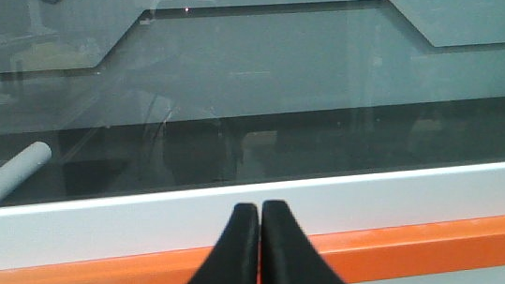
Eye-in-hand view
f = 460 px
Tell me how much farther the gripper must advance to line up with the orange bar. Give it in centimeters. Digits only. 13.5
The orange bar, left or right of the fingertips, and how much in centimeters? Digits only. Use signs: + is right. +12.5
In the gripper's camera frame: up or down to point at the orange bar? down
